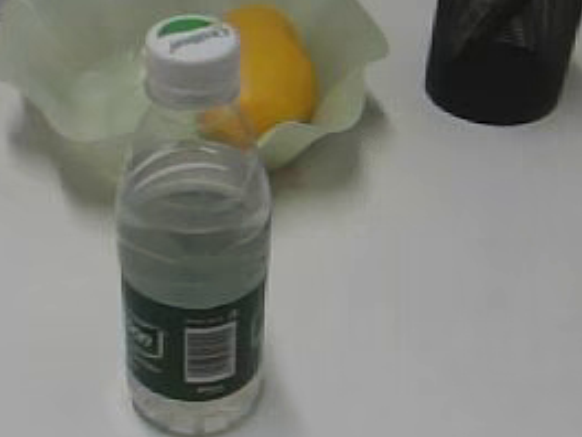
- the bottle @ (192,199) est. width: 5 centimeters
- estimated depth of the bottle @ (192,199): 38 centimeters
